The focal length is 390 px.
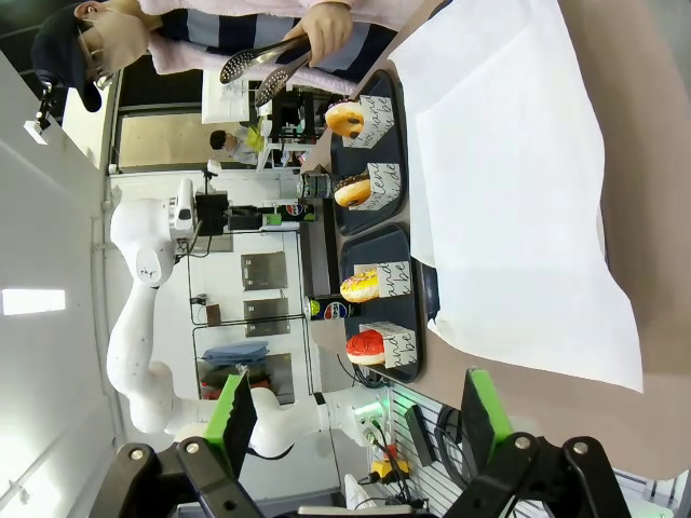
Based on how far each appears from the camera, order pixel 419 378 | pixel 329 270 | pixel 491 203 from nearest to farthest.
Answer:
pixel 491 203 → pixel 419 378 → pixel 329 270

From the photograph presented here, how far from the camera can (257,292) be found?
3.945 metres

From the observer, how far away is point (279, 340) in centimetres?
402.1

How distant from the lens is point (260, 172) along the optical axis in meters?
3.999

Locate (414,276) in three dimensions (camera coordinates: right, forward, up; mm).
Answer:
(103, 590, -15)

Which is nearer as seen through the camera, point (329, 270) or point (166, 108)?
point (329, 270)

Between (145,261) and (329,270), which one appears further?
(329,270)

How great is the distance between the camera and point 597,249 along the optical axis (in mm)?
274

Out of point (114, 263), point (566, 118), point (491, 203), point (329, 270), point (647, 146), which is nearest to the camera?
point (647, 146)

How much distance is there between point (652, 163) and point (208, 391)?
4.164 m

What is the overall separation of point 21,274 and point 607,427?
10.429 feet

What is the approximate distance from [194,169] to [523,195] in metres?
4.009

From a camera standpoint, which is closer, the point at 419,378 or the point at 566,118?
the point at 566,118

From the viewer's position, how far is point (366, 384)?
1127 millimetres

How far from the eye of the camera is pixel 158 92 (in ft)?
12.046

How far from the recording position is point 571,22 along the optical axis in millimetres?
267

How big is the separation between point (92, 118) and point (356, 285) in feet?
12.969

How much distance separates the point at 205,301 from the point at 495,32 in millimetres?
3846

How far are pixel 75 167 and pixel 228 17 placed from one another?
3301 mm

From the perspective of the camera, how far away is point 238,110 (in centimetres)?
266.0

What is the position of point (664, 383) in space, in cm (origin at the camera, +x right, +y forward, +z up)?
(24.7, 22.1, -9.1)

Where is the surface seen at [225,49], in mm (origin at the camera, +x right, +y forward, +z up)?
(-248, 688, 446)

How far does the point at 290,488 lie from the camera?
371.1 centimetres
